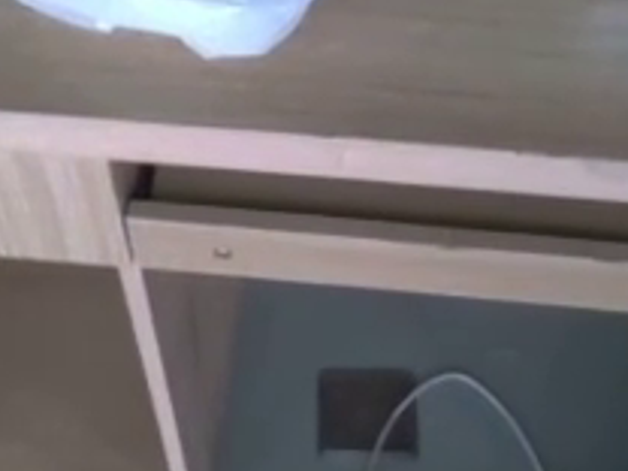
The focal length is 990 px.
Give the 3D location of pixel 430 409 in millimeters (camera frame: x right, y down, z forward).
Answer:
(130, 199, 1145)

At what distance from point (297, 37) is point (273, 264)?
13.8 centimetres

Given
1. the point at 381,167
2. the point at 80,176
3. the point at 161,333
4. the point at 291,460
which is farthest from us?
the point at 291,460

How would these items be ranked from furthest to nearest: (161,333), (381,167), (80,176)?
1. (161,333)
2. (80,176)
3. (381,167)

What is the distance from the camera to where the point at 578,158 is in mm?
465

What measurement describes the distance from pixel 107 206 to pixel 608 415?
0.77 metres

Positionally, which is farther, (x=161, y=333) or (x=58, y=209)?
(x=161, y=333)

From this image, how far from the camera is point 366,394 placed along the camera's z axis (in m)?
1.15

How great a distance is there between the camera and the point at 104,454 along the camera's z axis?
97.7cm

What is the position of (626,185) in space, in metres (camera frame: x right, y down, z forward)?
(0.143, -0.022, 0.475)

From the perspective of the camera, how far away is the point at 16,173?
52.5cm

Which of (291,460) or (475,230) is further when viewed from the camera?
(291,460)

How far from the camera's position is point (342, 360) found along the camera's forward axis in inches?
46.46

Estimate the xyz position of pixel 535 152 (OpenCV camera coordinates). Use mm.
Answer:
(99, -36, 466)

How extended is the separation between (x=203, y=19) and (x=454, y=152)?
0.13 meters

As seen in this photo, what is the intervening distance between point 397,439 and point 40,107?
74.0 cm

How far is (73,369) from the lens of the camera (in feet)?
3.40

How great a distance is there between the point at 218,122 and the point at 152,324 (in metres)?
0.24

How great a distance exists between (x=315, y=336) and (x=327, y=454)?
0.504ft

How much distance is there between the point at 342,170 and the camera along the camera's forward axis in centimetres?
48.1

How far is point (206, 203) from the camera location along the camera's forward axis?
56.7 centimetres

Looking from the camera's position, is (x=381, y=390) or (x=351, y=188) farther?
(x=381, y=390)

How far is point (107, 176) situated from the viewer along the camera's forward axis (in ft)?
1.72
